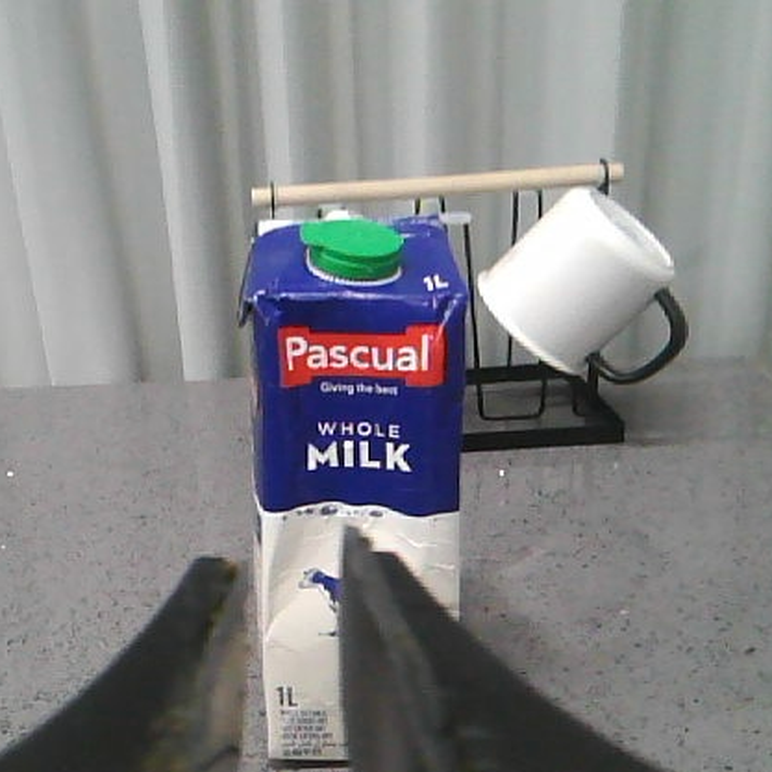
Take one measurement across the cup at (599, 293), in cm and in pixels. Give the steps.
True span ≈ 10.1 cm
Endpoints: (535, 355), (656, 241)
Span in the image = √((656 - 535)² + (355 - 241)²) = 166 px
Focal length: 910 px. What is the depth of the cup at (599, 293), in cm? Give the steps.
Depth = focal length · true span / span in the image = 910 · 10.1 / 166 = 55.4 cm
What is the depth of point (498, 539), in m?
0.51
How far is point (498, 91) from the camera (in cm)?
69.4
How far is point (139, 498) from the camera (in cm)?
58.3
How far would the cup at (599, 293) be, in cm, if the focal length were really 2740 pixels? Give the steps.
Depth = focal length · true span / span in the image = 2740 · 10.1 / 166 = 166.7 cm
